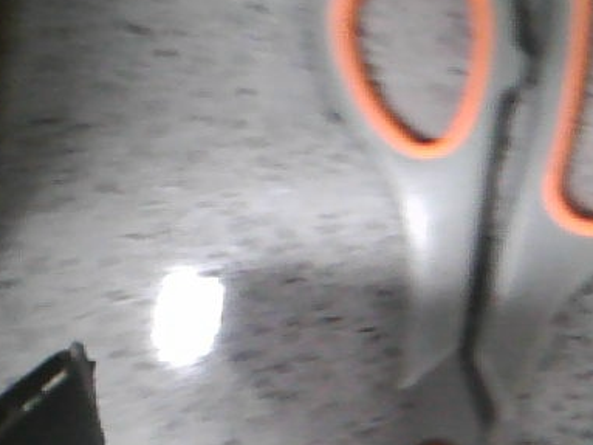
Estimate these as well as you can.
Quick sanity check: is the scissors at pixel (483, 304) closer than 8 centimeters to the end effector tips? Yes
